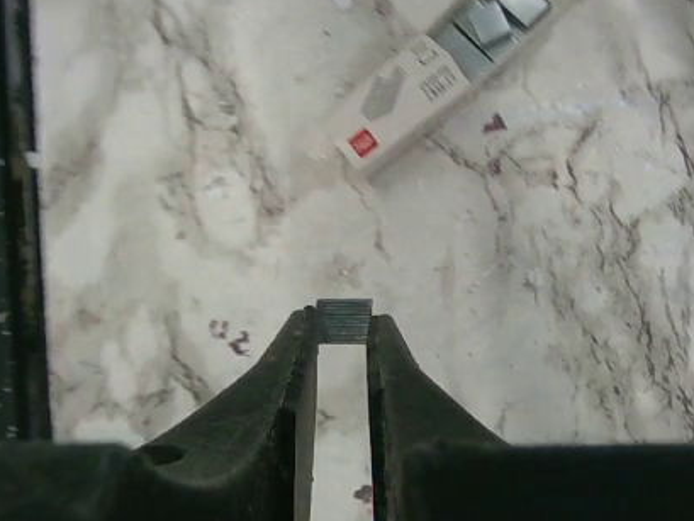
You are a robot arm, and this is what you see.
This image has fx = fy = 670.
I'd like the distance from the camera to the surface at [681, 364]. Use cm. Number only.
23.2
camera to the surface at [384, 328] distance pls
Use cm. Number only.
13.2
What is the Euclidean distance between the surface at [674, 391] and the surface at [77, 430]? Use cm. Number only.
24.5
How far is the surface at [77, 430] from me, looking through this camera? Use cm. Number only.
29.8
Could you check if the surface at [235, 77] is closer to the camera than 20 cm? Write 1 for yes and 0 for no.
0
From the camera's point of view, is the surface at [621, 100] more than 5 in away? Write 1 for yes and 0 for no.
1
